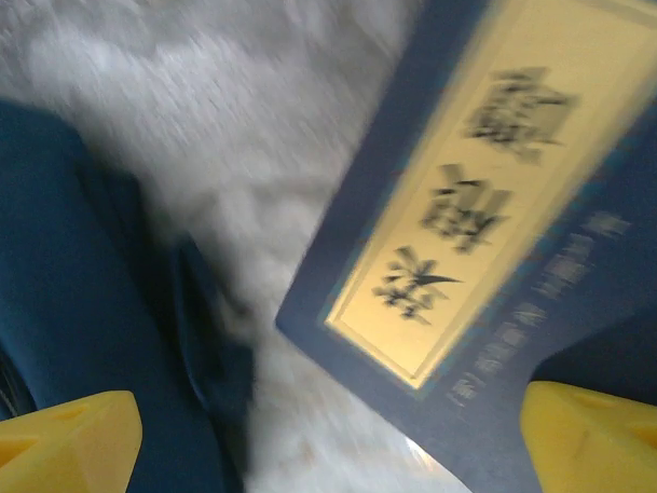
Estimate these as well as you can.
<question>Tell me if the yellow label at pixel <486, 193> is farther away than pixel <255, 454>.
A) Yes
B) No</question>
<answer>B)</answer>
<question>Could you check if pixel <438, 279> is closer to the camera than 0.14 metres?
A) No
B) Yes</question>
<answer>B)</answer>
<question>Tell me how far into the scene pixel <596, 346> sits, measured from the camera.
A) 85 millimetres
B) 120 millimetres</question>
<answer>A)</answer>
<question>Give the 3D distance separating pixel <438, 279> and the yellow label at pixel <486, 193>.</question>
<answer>23 millimetres</answer>
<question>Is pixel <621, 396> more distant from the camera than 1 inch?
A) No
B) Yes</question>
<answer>B)</answer>
